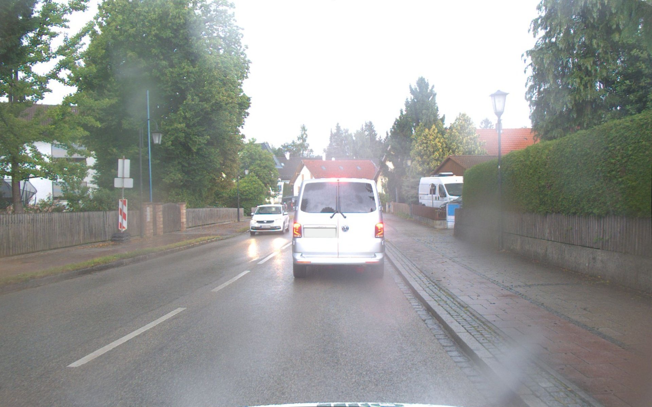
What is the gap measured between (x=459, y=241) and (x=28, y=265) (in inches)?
498

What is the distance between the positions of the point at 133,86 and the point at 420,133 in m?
23.6

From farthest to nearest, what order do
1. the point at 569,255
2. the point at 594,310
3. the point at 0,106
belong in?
the point at 0,106
the point at 569,255
the point at 594,310

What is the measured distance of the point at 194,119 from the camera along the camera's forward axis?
28.8 meters

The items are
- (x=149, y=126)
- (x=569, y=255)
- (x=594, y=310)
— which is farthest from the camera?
(x=149, y=126)

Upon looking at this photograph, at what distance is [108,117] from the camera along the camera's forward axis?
2784 cm

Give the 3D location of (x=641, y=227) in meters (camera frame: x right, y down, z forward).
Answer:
(4.70, 0.40, 8.30)

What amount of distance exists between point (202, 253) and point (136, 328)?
32.8ft

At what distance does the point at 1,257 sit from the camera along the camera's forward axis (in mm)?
13160

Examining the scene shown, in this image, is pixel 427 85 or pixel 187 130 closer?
pixel 187 130

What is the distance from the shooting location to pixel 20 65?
1227 centimetres

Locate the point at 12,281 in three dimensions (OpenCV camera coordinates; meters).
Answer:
(-5.51, 1.34, 9.48)

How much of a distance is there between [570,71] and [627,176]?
26.3 ft

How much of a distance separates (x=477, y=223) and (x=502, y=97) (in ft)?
16.4

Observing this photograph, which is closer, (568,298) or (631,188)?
(568,298)

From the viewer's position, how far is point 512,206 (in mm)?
14375

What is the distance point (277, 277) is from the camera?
11.2 m

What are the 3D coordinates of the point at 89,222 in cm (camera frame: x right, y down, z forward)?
(-787, 70, 1781)

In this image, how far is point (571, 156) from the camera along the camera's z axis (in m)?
10.4

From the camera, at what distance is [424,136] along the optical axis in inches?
1681

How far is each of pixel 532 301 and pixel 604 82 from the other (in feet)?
31.8

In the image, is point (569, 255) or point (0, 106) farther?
point (0, 106)

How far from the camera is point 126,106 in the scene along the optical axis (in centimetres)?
2794
